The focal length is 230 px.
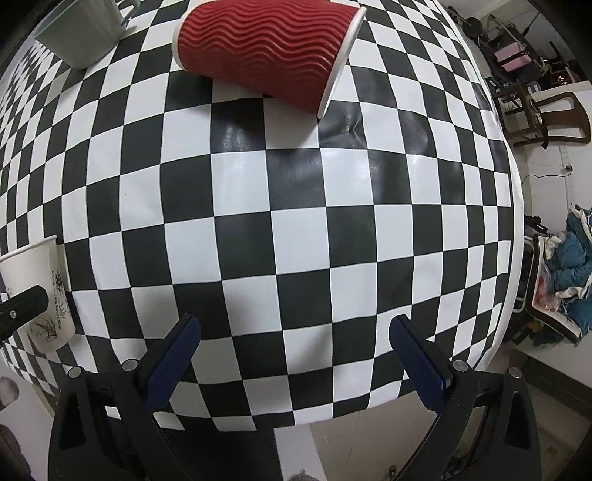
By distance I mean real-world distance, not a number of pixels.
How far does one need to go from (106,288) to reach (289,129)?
0.203m

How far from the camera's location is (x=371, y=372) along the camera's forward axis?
19.9 centimetres

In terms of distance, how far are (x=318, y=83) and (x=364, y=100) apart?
91 mm

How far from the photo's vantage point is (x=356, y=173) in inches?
6.78

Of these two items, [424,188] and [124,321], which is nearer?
[124,321]

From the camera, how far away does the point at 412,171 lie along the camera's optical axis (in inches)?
7.13

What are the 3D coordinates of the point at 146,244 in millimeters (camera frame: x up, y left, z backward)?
(5, 114, -150)

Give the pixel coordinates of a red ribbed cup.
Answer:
(266, 51)

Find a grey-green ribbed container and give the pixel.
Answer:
(85, 33)

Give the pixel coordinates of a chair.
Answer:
(544, 114)

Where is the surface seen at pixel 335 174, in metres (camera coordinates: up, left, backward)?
(0.059, -0.032, -0.169)

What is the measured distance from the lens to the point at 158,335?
6.24 inches

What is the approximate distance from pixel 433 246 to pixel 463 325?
130mm

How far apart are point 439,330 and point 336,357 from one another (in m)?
0.129

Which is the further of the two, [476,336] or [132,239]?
[476,336]

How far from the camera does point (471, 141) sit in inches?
7.57

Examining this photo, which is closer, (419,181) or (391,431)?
(419,181)

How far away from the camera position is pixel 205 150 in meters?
0.150

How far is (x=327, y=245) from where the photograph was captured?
0.175m

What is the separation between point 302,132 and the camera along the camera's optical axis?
0.528 ft
